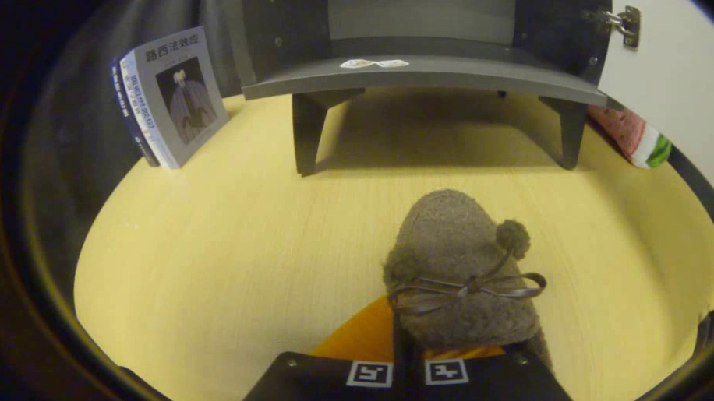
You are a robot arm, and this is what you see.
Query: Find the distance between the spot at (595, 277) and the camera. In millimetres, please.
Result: 145 mm
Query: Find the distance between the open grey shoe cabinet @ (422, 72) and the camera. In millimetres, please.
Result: 176 mm
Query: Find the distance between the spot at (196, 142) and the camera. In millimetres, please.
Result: 387 mm
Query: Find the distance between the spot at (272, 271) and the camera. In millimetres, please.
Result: 208 mm
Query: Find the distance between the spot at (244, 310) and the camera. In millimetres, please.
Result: 182 mm
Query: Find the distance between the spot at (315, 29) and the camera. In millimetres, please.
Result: 300 mm
